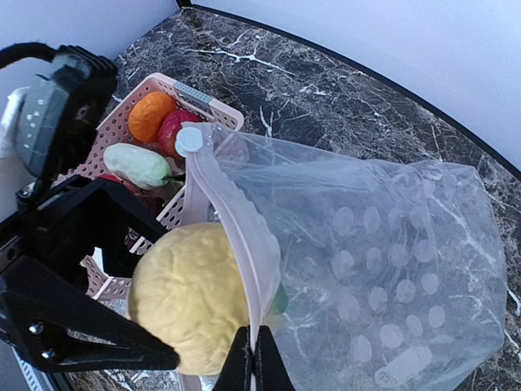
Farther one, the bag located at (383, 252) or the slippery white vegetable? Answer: slippery white vegetable
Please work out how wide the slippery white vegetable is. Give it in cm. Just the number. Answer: 5.1
